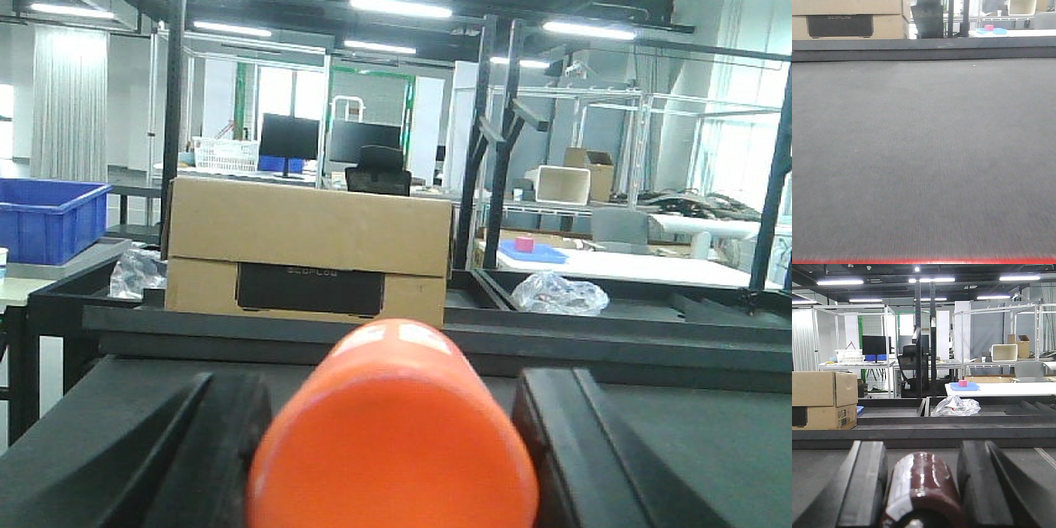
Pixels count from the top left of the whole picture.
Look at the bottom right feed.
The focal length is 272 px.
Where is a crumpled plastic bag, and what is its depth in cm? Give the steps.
Pixel: (955, 406)
Edges: (935, 405), (979, 405)
Size in the image = 979 - 935 = 44 px
Real size ≈ 25.5 cm
Depth = focal length × real size / size in the image = 272 × 25.5 / 44 = 157.6 cm
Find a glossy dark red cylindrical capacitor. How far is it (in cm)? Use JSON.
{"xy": [923, 490], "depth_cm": 8.3}
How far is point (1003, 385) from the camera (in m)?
2.270
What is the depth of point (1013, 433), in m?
0.957
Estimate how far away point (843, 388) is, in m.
1.080
